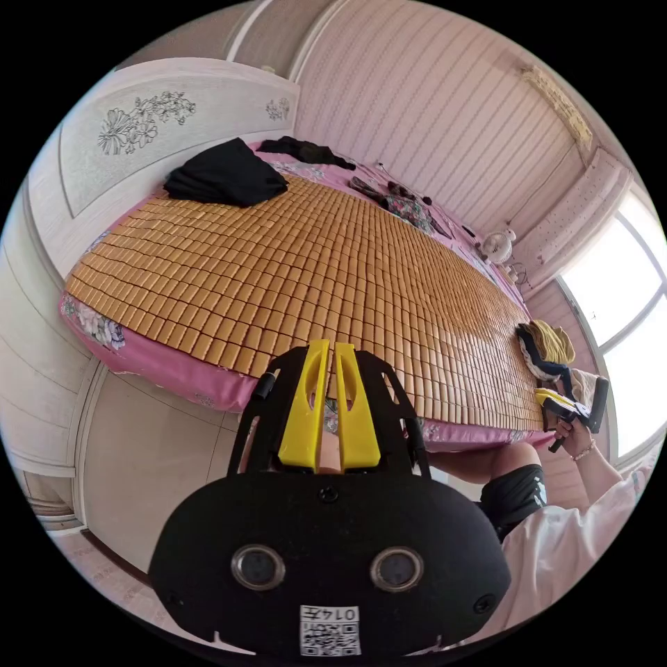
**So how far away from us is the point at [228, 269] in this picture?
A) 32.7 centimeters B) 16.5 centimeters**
A

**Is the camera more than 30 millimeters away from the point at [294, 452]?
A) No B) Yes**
B

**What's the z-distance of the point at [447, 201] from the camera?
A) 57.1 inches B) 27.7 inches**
A

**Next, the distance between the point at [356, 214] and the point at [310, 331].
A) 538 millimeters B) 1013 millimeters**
A

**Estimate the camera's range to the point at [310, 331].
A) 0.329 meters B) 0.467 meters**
A

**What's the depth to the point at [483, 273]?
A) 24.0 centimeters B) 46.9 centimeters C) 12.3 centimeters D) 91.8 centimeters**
D

